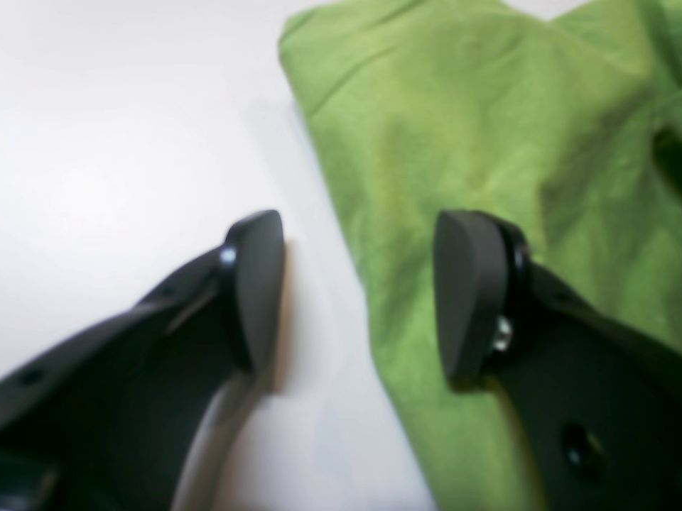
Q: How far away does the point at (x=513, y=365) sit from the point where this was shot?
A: 3.3 in
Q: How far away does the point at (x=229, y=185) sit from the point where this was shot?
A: 5.0 in
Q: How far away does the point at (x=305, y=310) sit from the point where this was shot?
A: 4.7 in
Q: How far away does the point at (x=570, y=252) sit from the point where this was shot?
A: 4.7 in
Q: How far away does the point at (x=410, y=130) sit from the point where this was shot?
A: 4.3 in
